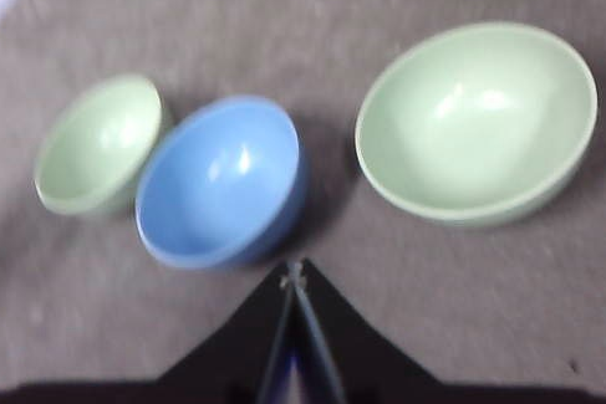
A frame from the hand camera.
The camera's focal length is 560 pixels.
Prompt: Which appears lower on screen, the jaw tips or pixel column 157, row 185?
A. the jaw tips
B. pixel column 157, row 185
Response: A. the jaw tips

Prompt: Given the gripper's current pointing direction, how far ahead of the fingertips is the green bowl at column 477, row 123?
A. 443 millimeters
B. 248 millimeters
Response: B. 248 millimeters

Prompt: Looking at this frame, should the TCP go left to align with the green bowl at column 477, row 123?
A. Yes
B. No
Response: B. No

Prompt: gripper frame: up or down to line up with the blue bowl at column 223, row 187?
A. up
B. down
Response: B. down

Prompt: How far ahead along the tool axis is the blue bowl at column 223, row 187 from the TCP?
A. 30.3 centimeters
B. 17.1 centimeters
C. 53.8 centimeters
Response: A. 30.3 centimeters

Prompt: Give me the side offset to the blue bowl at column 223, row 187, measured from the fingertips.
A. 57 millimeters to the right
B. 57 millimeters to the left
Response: B. 57 millimeters to the left

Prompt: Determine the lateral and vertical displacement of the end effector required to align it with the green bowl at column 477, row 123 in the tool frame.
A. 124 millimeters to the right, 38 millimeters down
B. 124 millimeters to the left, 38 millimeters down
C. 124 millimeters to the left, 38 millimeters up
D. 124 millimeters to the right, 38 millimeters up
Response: A. 124 millimeters to the right, 38 millimeters down

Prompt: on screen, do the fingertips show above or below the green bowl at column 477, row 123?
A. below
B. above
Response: A. below

